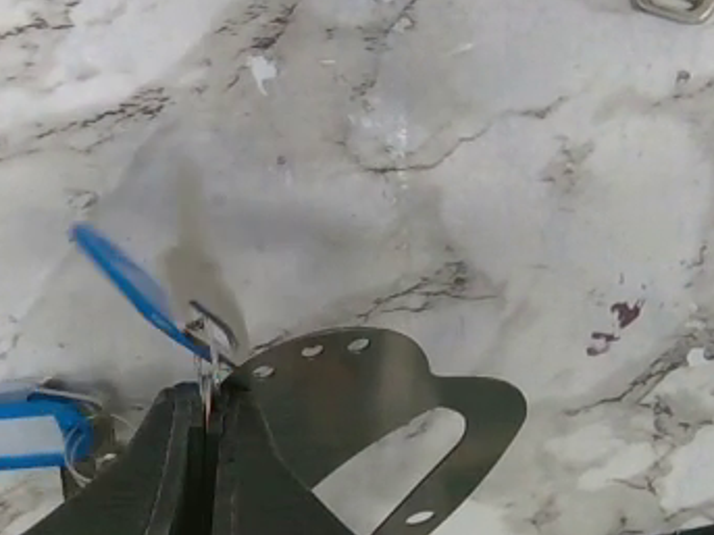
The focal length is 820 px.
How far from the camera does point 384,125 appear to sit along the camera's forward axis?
0.681 feet

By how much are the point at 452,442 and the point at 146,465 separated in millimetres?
168

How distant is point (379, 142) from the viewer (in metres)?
0.209

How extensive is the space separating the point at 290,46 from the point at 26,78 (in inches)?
2.40

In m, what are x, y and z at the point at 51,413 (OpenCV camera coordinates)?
(-0.081, 0.039, 0.207)

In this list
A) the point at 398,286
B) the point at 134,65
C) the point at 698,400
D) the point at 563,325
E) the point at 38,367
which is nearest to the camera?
the point at 134,65

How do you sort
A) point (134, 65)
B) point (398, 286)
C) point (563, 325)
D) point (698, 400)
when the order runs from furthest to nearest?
1. point (698, 400)
2. point (563, 325)
3. point (398, 286)
4. point (134, 65)

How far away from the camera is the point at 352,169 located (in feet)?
0.688

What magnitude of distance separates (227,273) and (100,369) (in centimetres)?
4.3

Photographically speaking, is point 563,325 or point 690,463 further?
point 690,463

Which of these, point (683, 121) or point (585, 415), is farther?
point (585, 415)

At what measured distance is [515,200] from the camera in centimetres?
22.7

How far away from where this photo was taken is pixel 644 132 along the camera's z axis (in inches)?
9.07

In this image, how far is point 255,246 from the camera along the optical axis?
21.0 cm

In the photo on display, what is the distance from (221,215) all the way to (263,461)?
109mm

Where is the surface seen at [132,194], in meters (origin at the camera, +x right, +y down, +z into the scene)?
(-0.055, -0.018, 0.195)

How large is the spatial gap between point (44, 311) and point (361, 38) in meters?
0.103

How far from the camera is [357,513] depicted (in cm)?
25.6

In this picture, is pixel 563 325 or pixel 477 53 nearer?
pixel 477 53

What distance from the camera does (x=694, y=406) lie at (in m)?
0.278

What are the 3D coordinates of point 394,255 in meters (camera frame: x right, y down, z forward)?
(0.009, -0.003, 0.223)

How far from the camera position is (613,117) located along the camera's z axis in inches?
8.89

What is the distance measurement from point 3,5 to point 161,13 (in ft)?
0.112
